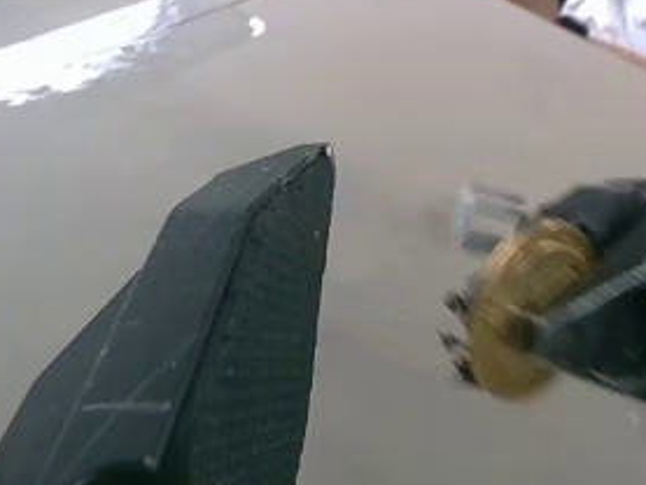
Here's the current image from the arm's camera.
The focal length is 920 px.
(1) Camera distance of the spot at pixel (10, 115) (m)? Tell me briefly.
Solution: The z-distance from the camera to the spot at pixel (10, 115) is 0.360 m.
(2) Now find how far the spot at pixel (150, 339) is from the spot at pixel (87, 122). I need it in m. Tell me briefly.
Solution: Straight-line distance, the spot at pixel (87, 122) to the spot at pixel (150, 339): 0.314 m.
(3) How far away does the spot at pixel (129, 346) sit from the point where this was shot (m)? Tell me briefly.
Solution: Along the camera's viewing axis, the spot at pixel (129, 346) is 0.070 m out.
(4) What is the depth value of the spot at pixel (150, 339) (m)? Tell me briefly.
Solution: Looking through the camera, the spot at pixel (150, 339) is about 0.070 m away.
